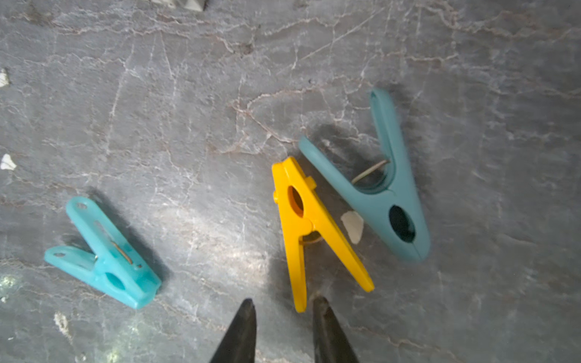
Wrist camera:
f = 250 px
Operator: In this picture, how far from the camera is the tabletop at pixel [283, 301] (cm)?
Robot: 11.0
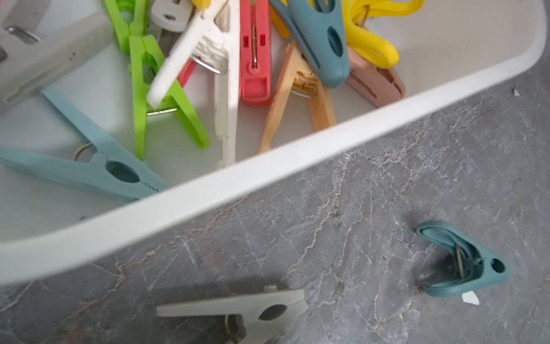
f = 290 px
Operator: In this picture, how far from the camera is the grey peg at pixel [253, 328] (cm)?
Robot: 10.2
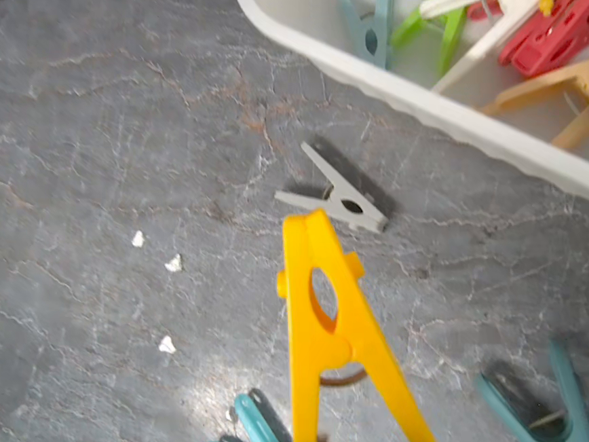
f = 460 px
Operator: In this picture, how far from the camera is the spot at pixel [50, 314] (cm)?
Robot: 28.5
